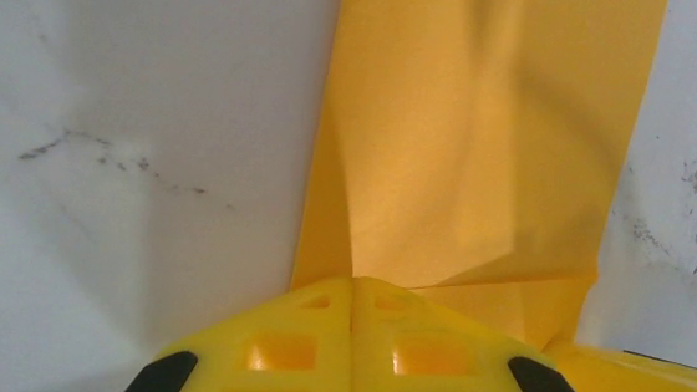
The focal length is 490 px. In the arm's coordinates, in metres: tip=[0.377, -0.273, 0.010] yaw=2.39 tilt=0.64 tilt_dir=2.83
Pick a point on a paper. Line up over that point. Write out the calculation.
Paper: pixel (486, 80)
Spot straight below the gripper: (351, 304)
Offset right in the image: about 0.030 m
Offset up in the image: about 0.042 m
Image right, in the arm's axes = (cos(yaw), sin(yaw)) = (cos(2.39), sin(2.39)) = (-0.731, 0.683)
Image up, in the arm's axes = (-sin(yaw), cos(yaw)) = (-0.683, -0.731)
Move = offset right * image right + offset up * image up = 0.030 * (-0.731, 0.683) + 0.042 * (-0.683, -0.731) = (-0.051, -0.010) m
Goal = tip + move = (0.377, -0.273) + (-0.051, -0.010) = (0.326, -0.283) m
Distance to move = sqrt((-0.051)^2 + (-0.010)^2) = 0.052 m
Lined up to begin with (within 0.02 m)? 0.052 >= 0.02, so no
